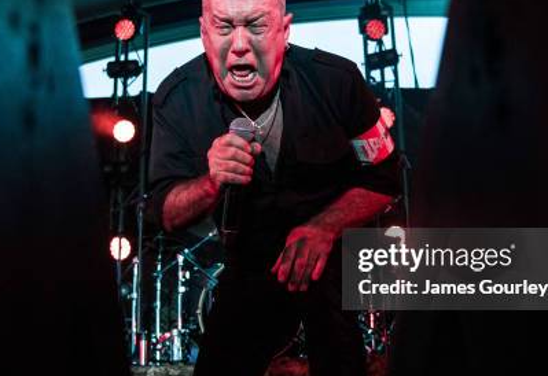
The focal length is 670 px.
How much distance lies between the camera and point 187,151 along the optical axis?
2560 mm

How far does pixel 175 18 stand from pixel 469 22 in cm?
1075

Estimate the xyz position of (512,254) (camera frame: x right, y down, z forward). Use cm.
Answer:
(26, 7, 72)

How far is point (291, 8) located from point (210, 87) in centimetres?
914

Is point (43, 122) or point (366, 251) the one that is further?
point (366, 251)

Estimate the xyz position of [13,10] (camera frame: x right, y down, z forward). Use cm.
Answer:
(-26, -18, 67)

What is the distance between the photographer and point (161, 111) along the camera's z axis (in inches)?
101

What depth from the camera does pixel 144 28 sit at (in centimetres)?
942

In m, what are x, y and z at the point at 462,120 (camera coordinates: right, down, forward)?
(0.21, -0.08, 0.75)

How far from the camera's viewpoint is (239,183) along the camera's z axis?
183cm

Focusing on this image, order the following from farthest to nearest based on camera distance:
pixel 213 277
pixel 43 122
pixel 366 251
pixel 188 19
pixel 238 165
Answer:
pixel 188 19
pixel 213 277
pixel 366 251
pixel 238 165
pixel 43 122

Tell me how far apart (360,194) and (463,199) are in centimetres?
153

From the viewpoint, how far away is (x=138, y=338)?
23.9 feet

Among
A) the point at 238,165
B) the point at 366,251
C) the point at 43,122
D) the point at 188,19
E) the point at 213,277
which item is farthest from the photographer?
the point at 188,19

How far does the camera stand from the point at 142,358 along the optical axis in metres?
7.51

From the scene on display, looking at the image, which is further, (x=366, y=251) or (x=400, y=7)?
(x=400, y=7)

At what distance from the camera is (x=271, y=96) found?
252 cm

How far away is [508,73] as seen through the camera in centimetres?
66

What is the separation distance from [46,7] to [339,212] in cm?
151

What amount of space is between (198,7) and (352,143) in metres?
9.10

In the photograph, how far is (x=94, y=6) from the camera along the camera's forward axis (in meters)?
11.1

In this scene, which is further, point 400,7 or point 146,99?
point 400,7

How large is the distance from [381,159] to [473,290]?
159cm
